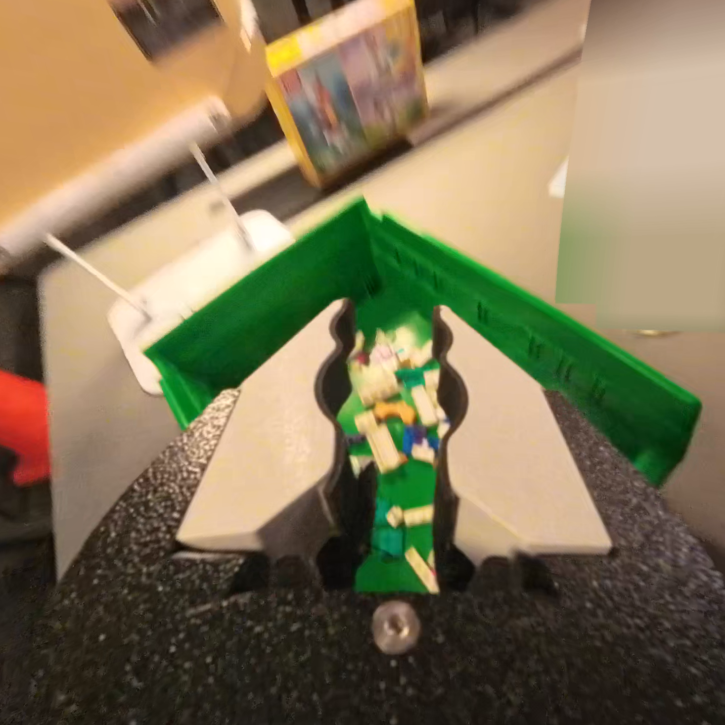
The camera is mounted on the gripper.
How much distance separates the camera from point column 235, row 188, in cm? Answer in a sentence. Point column 235, row 188 has a depth from the camera of 58.2 cm.
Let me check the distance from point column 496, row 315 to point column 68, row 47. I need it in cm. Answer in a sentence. The segment joining point column 496, row 315 and point column 68, row 47 has a length of 35.5 cm.
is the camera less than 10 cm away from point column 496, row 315 No
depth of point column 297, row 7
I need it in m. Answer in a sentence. Along the camera's viewing axis, point column 297, row 7 is 2.136 m out.
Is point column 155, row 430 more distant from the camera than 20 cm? Yes
